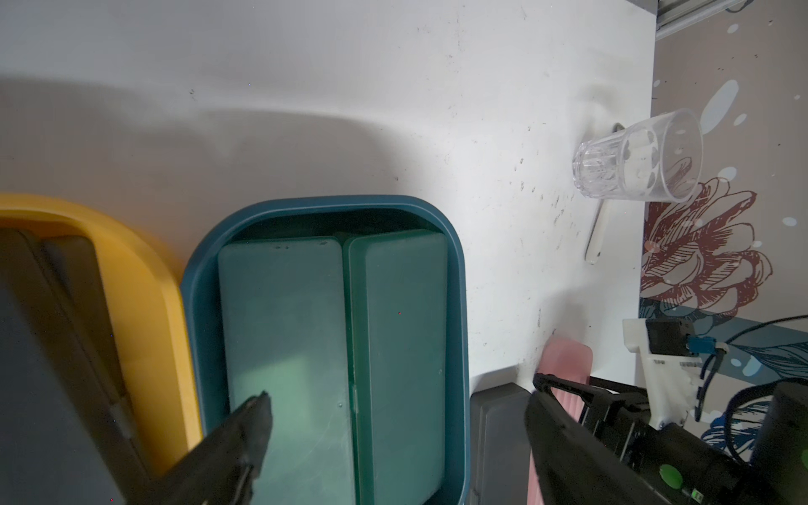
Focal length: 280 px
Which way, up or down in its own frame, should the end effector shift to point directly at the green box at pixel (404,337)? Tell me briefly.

Move down.

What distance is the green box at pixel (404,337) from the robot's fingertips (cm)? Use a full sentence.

Measured from the fingertips, the green box at pixel (404,337) is 8.7 centimetres away.

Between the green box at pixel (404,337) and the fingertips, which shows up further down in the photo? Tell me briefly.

The fingertips are further down in the photo.

